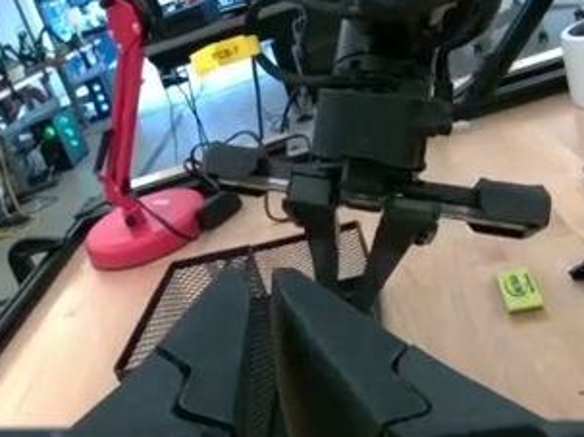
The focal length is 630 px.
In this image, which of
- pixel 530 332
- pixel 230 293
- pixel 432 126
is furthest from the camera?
pixel 530 332

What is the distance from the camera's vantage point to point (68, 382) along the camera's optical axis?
1.548 feet

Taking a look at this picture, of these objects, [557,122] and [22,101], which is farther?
[22,101]

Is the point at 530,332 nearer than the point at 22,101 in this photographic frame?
Yes

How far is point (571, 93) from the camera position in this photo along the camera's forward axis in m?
0.668

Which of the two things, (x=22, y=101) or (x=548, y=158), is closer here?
(x=548, y=158)

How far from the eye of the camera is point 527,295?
405 mm

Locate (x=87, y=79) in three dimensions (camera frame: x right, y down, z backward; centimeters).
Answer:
(-155.7, -105.6, -453.8)

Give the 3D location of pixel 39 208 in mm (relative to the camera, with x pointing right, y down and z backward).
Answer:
(-1640, -58, -3866)

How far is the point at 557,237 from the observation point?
46.0 centimetres

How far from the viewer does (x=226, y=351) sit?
7.4 centimetres

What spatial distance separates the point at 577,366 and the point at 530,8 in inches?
17.78

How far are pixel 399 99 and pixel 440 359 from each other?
0.160 metres

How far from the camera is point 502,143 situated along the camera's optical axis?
2.070 ft

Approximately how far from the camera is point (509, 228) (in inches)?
14.32

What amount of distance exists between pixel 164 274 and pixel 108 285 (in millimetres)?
88

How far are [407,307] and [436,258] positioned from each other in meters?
0.061

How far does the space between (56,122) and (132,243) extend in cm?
406.8

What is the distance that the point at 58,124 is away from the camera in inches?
170.14

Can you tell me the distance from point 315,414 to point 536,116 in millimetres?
642

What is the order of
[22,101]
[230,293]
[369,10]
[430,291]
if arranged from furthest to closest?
[22,101] → [430,291] → [369,10] → [230,293]

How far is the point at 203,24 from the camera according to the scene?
4.291 feet

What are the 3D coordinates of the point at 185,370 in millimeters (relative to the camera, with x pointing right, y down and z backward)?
(-12, 17, -69)
